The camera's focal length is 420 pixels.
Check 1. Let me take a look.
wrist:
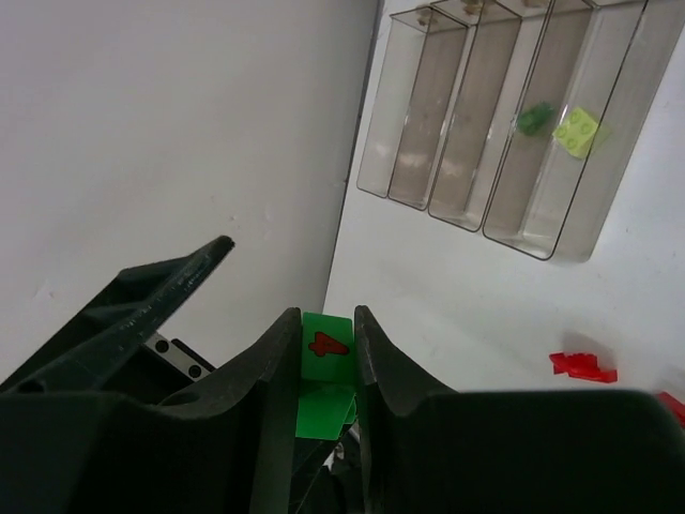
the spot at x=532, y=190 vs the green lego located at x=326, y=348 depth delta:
0.295 metres.
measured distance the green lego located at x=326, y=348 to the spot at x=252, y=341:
0.719 metres.
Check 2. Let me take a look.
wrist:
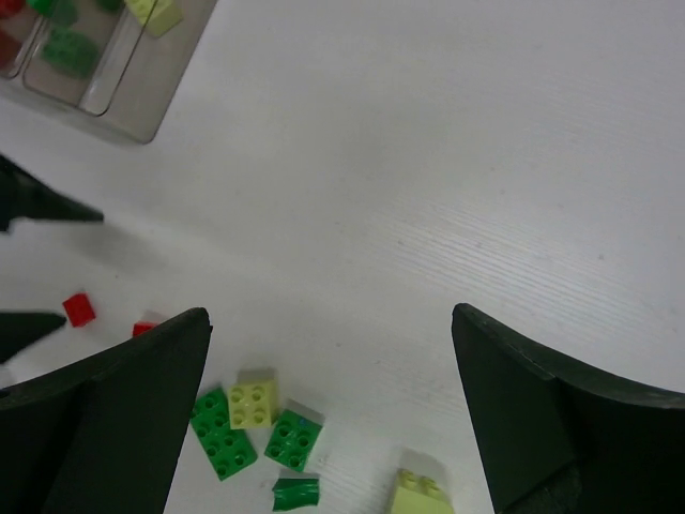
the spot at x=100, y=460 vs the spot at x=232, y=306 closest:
The spot at x=100, y=460.
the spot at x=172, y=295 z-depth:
0.346 metres.
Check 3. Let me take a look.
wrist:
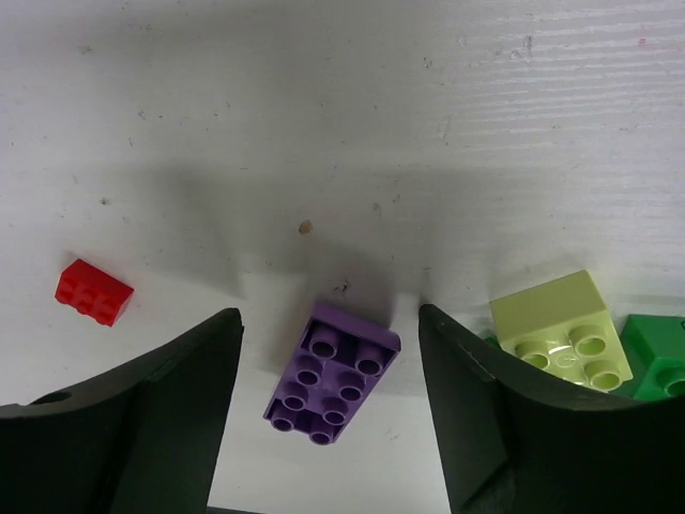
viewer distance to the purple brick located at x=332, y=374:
0.148 metres.
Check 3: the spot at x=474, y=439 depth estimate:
0.085 metres.
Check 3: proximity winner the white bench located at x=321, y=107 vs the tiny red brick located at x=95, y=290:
The white bench.
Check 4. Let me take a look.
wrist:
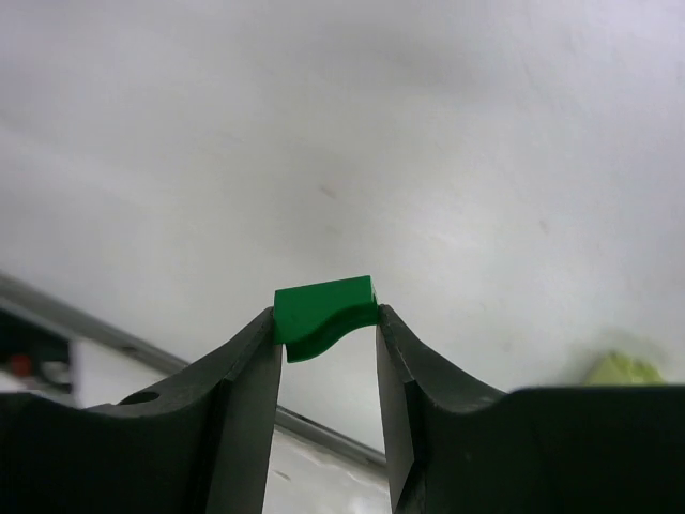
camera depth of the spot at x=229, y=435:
0.079 metres.
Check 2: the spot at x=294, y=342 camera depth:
0.330 metres.
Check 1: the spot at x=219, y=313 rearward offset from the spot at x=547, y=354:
0.359 metres.
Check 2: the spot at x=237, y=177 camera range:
0.347 metres.
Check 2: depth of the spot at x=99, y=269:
0.356 metres.
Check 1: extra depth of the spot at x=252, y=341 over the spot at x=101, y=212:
0.198 metres.
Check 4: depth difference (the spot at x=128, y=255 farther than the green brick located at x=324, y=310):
0.183 metres.
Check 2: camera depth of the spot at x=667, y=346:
0.295 metres.
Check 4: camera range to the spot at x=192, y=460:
0.061 metres.
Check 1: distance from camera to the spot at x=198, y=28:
0.625 metres.
